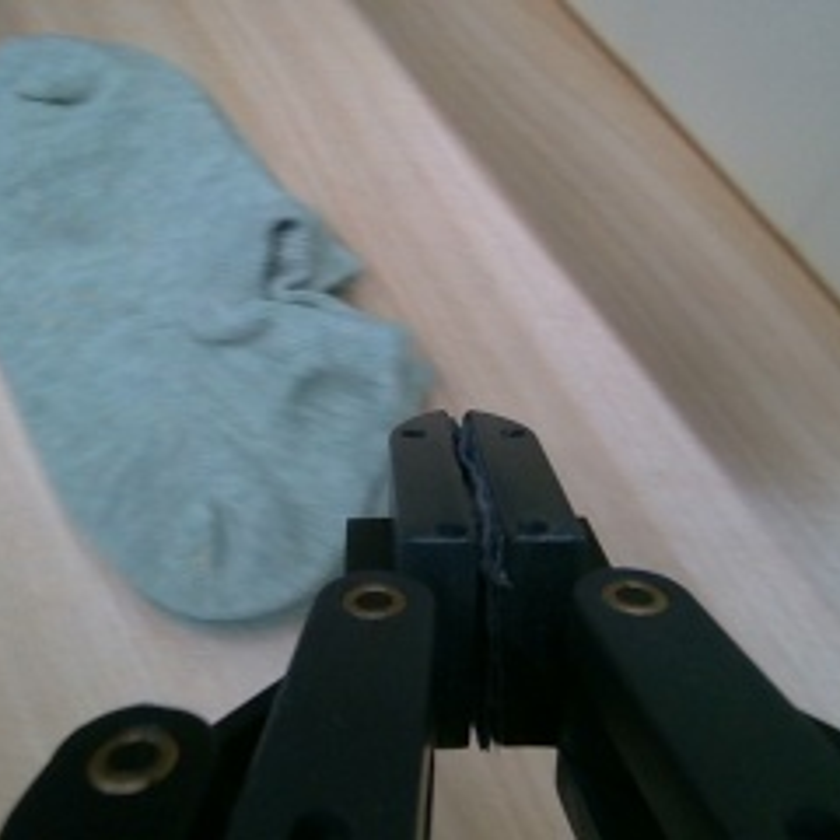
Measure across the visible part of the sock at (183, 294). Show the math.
True size ≈ 8.4 cm
Edge pixels: (30, 435), (291, 197)
Apparent size = √((291 − 30)² + (435 − 197)²) = 353 px
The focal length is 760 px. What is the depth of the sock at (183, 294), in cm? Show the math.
Distance = focal length × true size ÷ apparent size = 760 × 8.4 ÷ 353 = 18.1 cm
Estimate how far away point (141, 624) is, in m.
0.164
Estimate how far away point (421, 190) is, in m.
0.186
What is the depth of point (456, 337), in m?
0.174
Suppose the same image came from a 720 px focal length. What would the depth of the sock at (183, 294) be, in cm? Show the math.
Distance = focal length × true size ÷ apparent size = 720 × 8.4 ÷ 353 = 17.1 cm
